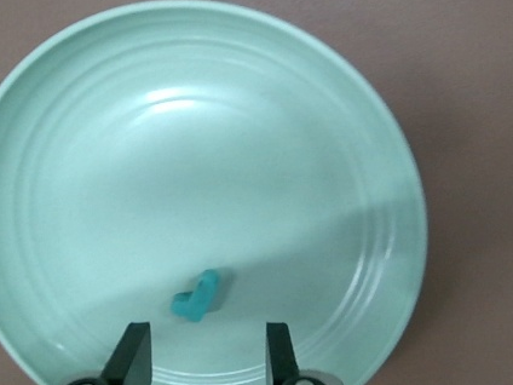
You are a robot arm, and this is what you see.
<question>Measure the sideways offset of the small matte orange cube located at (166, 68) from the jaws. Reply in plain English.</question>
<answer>This image doesn't seem to have a small matte orange cube in it.</answer>
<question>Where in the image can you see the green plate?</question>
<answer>(185, 154)</answer>
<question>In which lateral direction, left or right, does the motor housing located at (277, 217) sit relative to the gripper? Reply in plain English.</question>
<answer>This photo doesn't show any motor housing.</answer>
